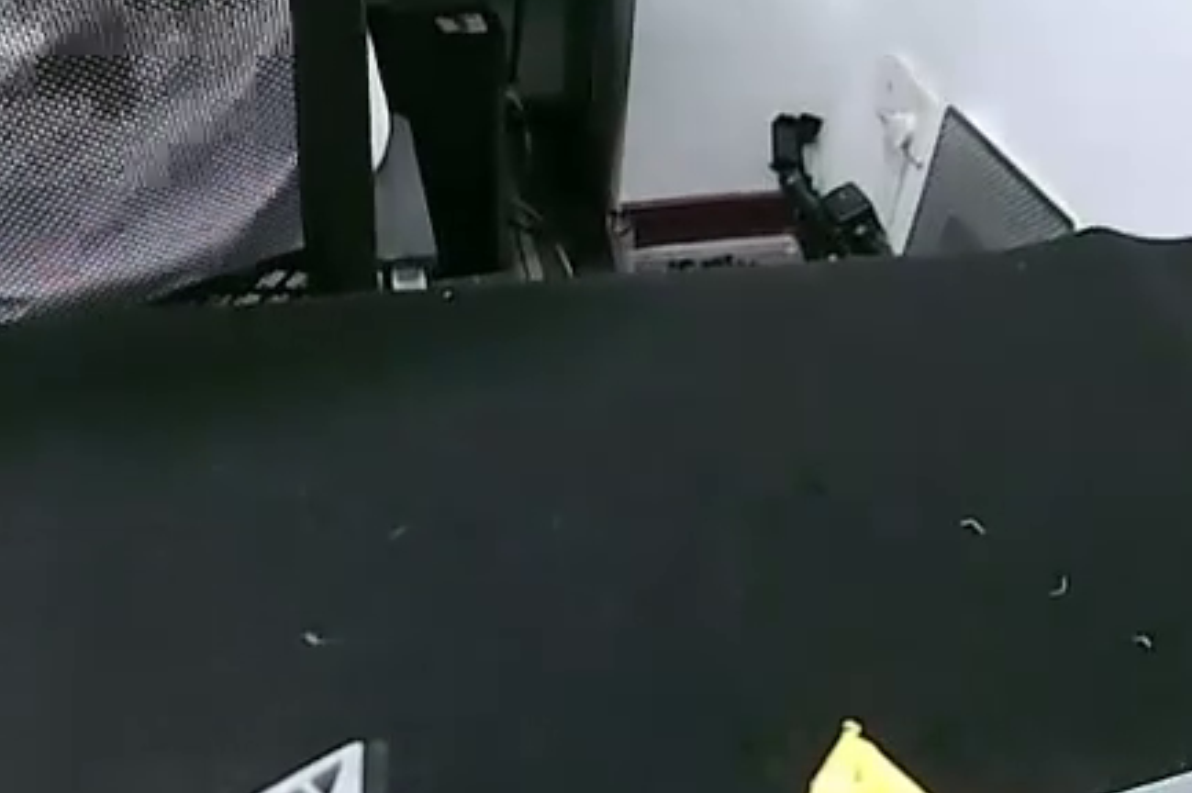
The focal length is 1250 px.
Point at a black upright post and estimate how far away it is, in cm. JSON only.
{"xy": [326, 89], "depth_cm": 60.0}
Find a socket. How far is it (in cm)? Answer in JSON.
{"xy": [890, 111], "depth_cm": 155.3}
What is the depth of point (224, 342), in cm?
46.4
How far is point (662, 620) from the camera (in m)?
0.371
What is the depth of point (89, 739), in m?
0.345
